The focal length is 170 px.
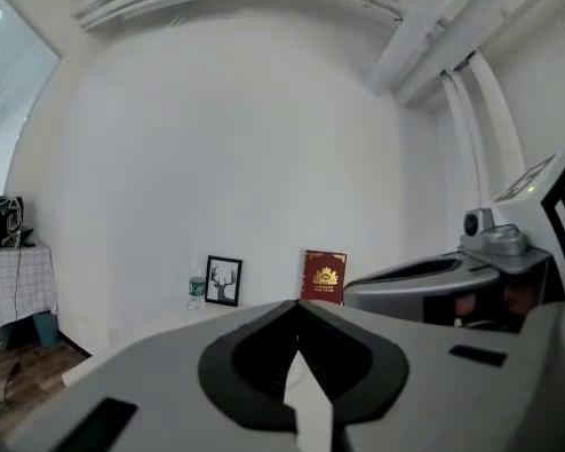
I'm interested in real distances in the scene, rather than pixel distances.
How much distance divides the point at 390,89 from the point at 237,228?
125.5 cm

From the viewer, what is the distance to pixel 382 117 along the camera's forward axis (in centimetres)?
78.4

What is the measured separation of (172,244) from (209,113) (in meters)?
0.667

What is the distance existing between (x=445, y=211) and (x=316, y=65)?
46.43 inches

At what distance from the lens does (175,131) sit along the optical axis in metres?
0.736

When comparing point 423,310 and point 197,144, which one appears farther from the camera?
point 197,144

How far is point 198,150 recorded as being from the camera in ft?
2.424

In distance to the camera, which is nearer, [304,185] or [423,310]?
[423,310]

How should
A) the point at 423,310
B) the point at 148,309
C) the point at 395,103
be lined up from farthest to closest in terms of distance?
the point at 395,103
the point at 148,309
the point at 423,310

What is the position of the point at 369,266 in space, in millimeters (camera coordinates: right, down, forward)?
(410, 195, 754)

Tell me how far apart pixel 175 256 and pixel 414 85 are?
1.531m

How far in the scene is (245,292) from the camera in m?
0.730

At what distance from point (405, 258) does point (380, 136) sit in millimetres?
661

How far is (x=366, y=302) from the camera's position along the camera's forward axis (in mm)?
102

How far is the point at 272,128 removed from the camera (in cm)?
75.5

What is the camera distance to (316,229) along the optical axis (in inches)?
29.58

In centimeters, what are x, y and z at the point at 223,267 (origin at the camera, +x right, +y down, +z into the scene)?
(-25.2, 17.8, 72.0)

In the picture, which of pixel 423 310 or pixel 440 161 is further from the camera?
pixel 440 161

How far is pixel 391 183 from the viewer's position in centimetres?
77.3

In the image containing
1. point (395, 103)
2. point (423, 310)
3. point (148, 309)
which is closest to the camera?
point (423, 310)

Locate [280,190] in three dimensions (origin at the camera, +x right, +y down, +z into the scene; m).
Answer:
(-0.008, -0.157, 0.750)

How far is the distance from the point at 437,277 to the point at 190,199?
0.841 metres

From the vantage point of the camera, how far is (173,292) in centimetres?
71.2
